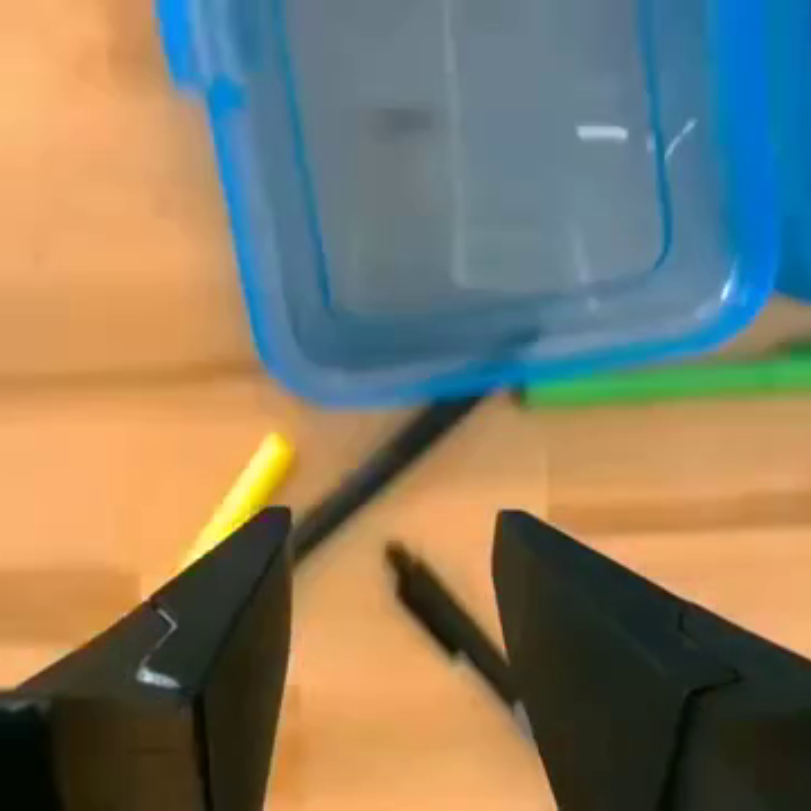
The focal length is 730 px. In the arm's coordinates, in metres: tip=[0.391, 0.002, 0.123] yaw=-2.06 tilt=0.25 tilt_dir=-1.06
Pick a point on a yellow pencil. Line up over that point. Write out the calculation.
Yellow pencil: at (239, 496)
Spot straight below the gripper: (304, 416)
Offset right in the image ≈ -0.021 m
Offset up in the image ≈ -0.026 m
Image right, in the arm's axes = (cos(yaw), sin(yaw)) = (cos(-2.06), sin(-2.06)) = (-0.470, -0.883)
Image up, in the arm's axes = (-sin(yaw), cos(yaw)) = (0.883, -0.470)
Move = offset right * image right + offset up * image up = -0.021 * (-0.470, -0.883) + (-0.026) * (0.883, -0.470) = (-0.013, 0.031) m
Goal = tip + move = (0.391, 0.002) + (-0.013, 0.031) = (0.378, 0.033) m
Distance to move = sqrt((-0.013)^2 + 0.031^2) = 0.034 m
Lined up already (within 0.02 m)? 0.034 >= 0.02, so no
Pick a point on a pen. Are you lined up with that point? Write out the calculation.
Pen: at (440, 613)
Spot straight below the gripper: (304, 416)
Offset right in the image ≈ 0.046 m
Offset up in the image ≈ -0.070 m
Image right, in the arm's axes = (cos(yaw), sin(yaw)) = (cos(-2.06), sin(-2.06)) = (-0.470, -0.883)
Image up, in the arm's axes = (-sin(yaw), cos(yaw)) = (0.883, -0.470)
Move = offset right * image right + offset up * image up = 0.046 * (-0.470, -0.883) + (-0.070) * (0.883, -0.470) = (-0.083, -0.008) m
Goal = tip + move = (0.391, 0.002) + (-0.083, -0.008) = (0.308, -0.006) m
Distance to move = sqrt((-0.083)^2 + (-0.008)^2) = 0.083 m
Lined up (within 0.02 m)? 0.083 >= 0.02, so no
